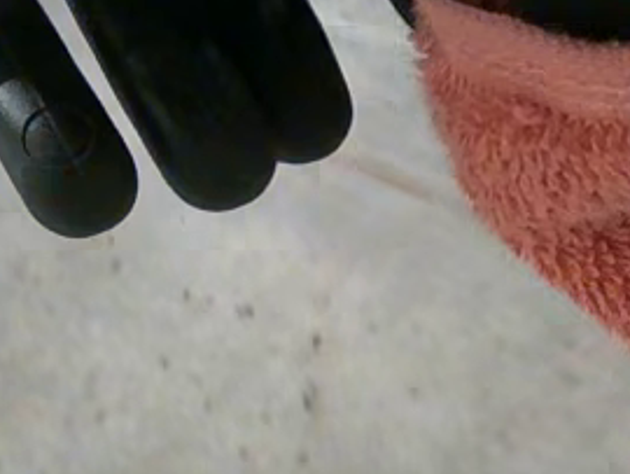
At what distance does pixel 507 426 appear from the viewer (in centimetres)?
54.3

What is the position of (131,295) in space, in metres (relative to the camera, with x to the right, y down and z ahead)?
(-0.141, 0.045, 0.708)

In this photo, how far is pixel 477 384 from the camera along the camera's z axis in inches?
22.16

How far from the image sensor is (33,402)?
0.70 m

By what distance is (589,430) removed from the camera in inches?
20.56

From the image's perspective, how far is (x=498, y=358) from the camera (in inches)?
22.23

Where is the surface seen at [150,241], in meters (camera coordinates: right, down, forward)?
(-0.130, 0.004, 0.727)

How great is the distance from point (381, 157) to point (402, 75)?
0.249 ft

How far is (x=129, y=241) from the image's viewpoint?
0.74 metres

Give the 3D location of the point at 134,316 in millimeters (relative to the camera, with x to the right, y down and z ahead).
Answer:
(-137, 60, 697)

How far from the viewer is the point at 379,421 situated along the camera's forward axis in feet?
1.89

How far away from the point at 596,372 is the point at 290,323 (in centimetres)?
20.9

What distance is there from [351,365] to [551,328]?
13.2 cm

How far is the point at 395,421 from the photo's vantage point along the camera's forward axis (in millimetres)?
572

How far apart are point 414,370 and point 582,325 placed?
107mm

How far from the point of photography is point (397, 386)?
1.912 ft
